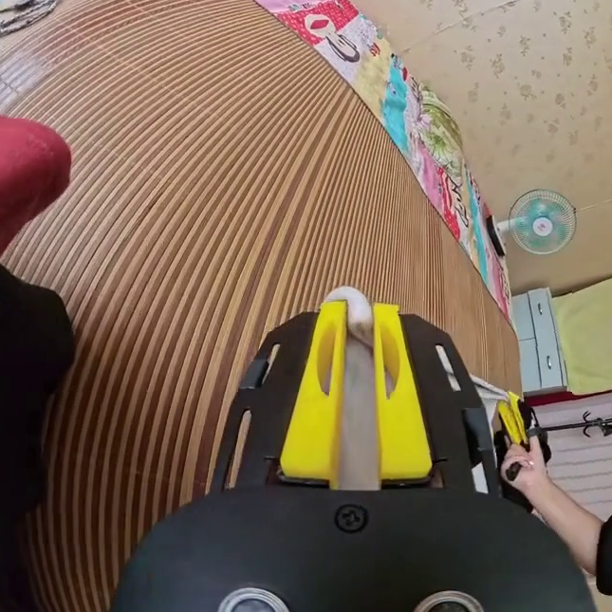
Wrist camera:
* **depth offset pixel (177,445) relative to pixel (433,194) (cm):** -54.9
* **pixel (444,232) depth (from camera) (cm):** 65.9
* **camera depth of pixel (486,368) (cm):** 67.1
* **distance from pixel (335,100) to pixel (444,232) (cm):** 46.3
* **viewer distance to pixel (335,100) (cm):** 39.0
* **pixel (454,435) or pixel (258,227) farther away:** pixel (258,227)
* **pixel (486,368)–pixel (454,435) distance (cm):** 80.2
